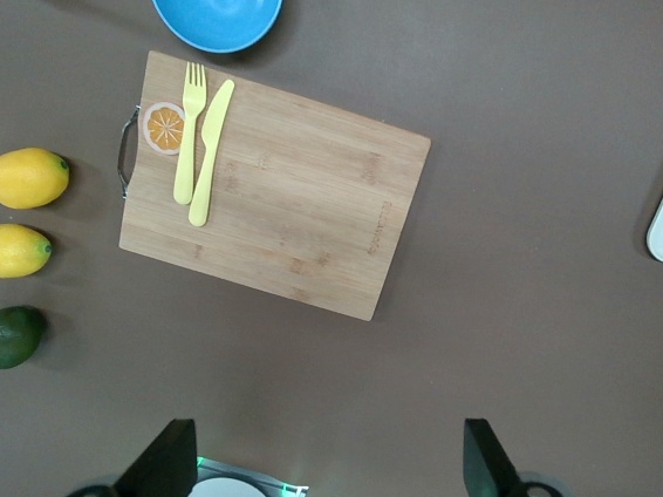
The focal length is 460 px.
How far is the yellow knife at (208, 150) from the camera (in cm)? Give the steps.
True span ≈ 16.5 cm
Opposite edges: (194, 224), (222, 85)
Span in pixels = √((222 - 194)² + (224 - 85)²) = 142 px
Distance = focal length · true span / span in pixels = 460 · 16.5 / 142 = 53.5 cm
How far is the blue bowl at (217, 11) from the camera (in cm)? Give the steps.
True span ≈ 12.2 cm
Opposite edges: (157, 11), (279, 11)
Span in pixels = 279 - 157 = 122 px
Distance = focal length · true span / span in pixels = 460 · 12.2 / 122 = 46.0 cm
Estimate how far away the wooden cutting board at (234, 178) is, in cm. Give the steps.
True span ≈ 32.4 cm
Opposite edges: (137, 149), (400, 229)
Span in pixels = √((400 - 137)² + (229 - 149)²) = 275 px
Distance = focal length · true span / span in pixels = 460 · 32.4 / 275 = 54.2 cm
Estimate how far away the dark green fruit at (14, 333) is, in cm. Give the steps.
True span ≈ 7.3 cm
Opposite edges: (14, 307), (14, 366)
Span in pixels = 366 - 307 = 59 px
Distance = focal length · true span / span in pixels = 460 · 7.3 / 59 = 56.9 cm
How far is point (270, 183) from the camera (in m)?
0.54
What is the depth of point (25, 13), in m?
0.50
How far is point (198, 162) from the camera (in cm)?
52.9
